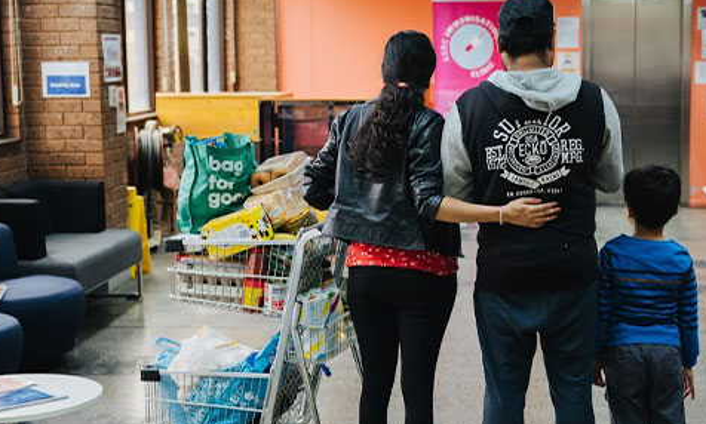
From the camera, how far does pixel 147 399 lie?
3.91 m

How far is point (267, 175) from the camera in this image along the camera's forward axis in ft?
13.4

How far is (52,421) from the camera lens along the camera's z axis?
4.96 m

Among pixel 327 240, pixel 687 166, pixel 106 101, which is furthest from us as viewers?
pixel 687 166

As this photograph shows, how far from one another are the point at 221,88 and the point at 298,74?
44.8 inches

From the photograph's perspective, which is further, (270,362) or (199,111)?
(199,111)

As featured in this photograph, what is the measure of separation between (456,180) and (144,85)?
25.8 ft

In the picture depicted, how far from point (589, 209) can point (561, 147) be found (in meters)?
0.21

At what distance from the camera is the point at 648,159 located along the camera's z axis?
12.6 m

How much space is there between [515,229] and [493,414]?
1.86 feet

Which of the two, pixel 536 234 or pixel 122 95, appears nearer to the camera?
pixel 536 234

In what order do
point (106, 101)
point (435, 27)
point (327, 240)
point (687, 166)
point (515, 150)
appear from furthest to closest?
point (687, 166)
point (435, 27)
point (106, 101)
point (327, 240)
point (515, 150)

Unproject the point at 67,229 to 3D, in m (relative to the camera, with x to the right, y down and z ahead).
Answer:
(-1.79, 0.11, 7.62)

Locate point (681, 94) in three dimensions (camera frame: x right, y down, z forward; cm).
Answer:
(345, -124, 1237)

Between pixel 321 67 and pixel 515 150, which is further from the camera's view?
pixel 321 67

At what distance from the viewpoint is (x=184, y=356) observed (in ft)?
12.7

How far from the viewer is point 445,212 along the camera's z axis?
10.8ft

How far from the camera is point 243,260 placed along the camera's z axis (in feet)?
12.7

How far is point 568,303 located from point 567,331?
0.09 meters

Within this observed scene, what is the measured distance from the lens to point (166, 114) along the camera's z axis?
10.4 m

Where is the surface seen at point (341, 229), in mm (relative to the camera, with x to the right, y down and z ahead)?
(-32, 50, 3494)

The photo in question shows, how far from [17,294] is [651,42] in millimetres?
8374

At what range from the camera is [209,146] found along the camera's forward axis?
3.99 metres
